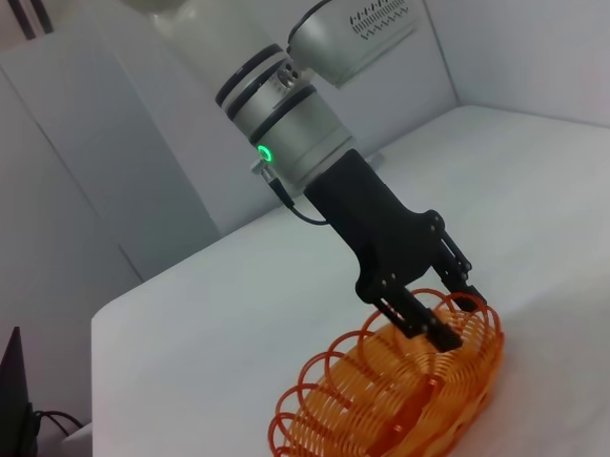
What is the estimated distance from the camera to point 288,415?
1.451 feet

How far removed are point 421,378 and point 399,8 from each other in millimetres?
247

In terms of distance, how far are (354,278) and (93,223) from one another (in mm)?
763

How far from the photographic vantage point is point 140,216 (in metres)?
1.245

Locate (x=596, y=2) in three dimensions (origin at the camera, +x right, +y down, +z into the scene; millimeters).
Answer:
(266, -206, 582)

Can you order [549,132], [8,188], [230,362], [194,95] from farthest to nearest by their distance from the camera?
[8,188] > [194,95] > [549,132] > [230,362]

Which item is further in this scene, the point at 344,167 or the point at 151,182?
the point at 151,182

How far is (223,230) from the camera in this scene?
914 millimetres

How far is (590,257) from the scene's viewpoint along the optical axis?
1.580ft

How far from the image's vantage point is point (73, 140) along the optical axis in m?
1.173

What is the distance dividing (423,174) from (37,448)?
729 mm

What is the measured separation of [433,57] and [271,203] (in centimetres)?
30.7

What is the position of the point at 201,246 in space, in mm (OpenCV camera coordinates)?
(-209, 36, 1292)

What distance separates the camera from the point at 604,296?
0.439 metres

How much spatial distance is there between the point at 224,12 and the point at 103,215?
0.917 meters

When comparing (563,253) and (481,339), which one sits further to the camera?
(563,253)

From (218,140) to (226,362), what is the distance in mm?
375

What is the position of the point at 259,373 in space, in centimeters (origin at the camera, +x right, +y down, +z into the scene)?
(-3.9, 12.5, 54.8)

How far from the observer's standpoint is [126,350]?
70.3 cm

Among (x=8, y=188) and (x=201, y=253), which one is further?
(x=8, y=188)

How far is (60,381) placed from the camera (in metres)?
1.311

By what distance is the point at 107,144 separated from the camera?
1.190 meters

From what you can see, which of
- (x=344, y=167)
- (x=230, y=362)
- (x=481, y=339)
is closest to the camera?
(x=344, y=167)
